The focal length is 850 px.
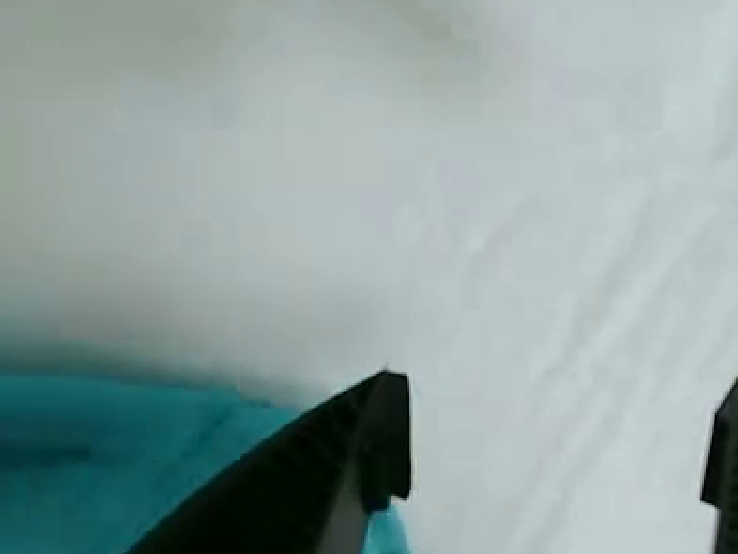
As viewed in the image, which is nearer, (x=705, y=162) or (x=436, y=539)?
(x=705, y=162)

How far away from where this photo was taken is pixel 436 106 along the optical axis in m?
0.17

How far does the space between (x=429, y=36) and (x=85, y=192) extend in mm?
79

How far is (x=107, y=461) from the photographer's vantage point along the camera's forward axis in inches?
7.67

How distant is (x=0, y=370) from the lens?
0.660 ft

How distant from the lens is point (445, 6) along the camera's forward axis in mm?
164

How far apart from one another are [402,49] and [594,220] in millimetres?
53

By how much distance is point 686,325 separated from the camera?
18.1 centimetres

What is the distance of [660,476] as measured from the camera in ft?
0.64

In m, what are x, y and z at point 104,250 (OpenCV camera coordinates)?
(-0.056, -0.006, 0.189)

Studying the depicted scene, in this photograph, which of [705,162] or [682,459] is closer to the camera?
[705,162]

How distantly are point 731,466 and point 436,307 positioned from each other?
3.56 inches

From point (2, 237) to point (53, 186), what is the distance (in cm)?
1.7

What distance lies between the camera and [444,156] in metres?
0.17

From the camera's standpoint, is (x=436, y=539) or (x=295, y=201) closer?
(x=295, y=201)

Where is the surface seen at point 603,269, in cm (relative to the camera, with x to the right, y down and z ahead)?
(5.0, -0.2, 17.9)

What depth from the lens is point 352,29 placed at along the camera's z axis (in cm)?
16.7

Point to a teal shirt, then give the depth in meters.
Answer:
(21, 487), 0.198 meters
